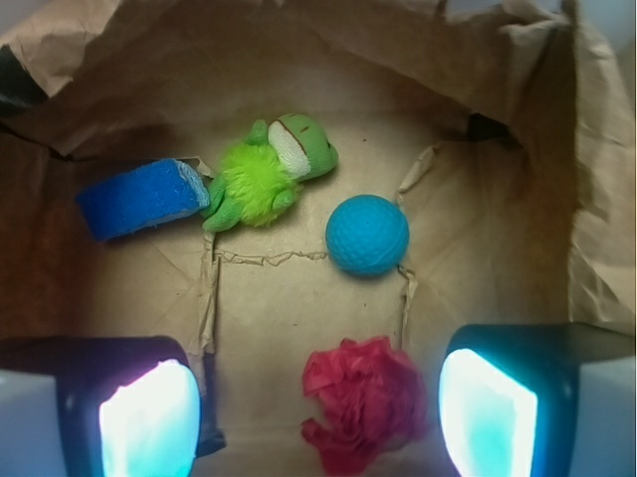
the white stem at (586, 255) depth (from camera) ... no white stem in this image
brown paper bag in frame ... yes
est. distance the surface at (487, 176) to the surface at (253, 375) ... 6.7 inches
